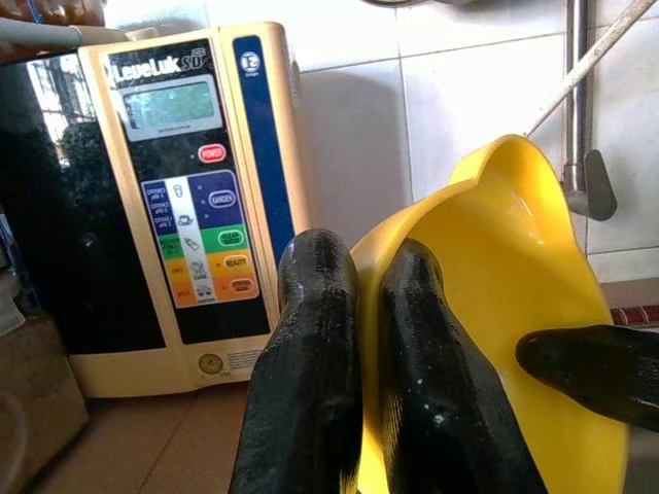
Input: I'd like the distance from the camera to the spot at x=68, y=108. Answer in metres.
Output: 0.287 metres.
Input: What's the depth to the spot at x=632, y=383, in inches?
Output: 5.4 inches.
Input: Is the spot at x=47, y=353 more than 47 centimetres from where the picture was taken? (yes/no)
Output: No.
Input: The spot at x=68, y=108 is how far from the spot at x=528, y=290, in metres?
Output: 0.312 metres.
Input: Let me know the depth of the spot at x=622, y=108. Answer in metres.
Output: 0.437 metres.
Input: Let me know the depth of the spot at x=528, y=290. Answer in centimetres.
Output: 16.7 centimetres.
